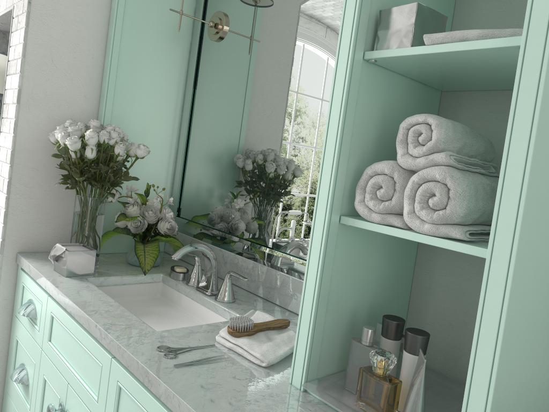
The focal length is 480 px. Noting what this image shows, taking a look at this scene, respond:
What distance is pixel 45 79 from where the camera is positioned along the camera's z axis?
7.02ft

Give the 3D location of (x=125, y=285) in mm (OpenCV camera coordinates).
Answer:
(-637, 426, 2032)

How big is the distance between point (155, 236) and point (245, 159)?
579mm

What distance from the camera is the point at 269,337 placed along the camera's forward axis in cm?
147

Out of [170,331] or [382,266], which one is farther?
[170,331]

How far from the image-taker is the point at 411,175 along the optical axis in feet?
3.63

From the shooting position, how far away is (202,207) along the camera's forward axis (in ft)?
7.76

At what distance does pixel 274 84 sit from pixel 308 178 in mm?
463

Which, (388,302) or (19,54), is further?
(19,54)

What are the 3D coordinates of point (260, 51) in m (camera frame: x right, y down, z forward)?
(-0.06, -0.60, 2.11)

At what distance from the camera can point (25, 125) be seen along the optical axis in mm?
2108

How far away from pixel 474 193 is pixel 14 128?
1.91m

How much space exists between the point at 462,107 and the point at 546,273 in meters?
0.60

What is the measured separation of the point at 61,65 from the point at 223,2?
83 cm

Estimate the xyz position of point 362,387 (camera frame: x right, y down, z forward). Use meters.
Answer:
(2.24, 5.15, 12.14)

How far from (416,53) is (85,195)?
1.54 meters

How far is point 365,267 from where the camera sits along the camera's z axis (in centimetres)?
131

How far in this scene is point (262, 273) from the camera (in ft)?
6.49

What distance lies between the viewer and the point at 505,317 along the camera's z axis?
0.85 m

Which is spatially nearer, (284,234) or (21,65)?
(284,234)

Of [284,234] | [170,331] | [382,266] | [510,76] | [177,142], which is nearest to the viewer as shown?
[510,76]

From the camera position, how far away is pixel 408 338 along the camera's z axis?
1.12 meters

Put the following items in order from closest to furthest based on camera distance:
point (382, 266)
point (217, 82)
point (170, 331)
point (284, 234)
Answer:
point (382, 266)
point (170, 331)
point (284, 234)
point (217, 82)
